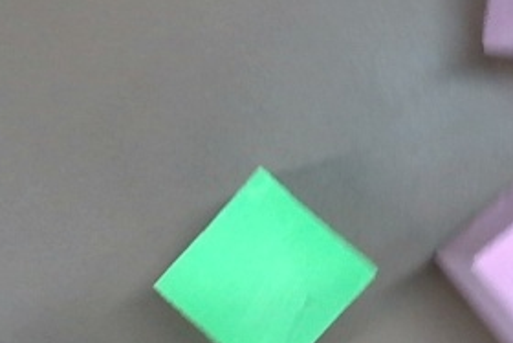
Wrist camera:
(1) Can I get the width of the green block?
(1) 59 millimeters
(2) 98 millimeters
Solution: (1)
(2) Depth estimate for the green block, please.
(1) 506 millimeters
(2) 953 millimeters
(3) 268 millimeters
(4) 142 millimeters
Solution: (3)
